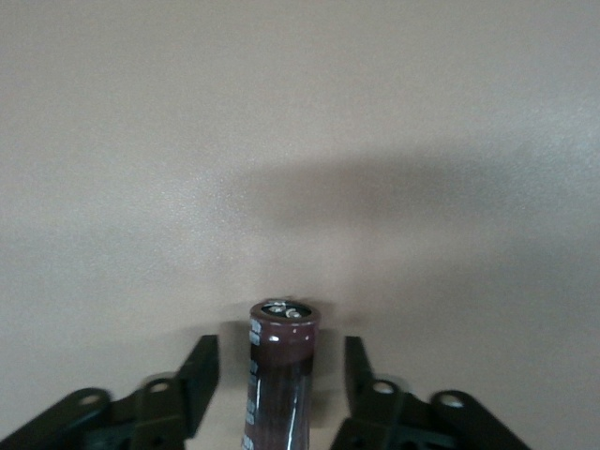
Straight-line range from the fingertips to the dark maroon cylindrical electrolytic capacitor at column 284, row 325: 34 millimeters.
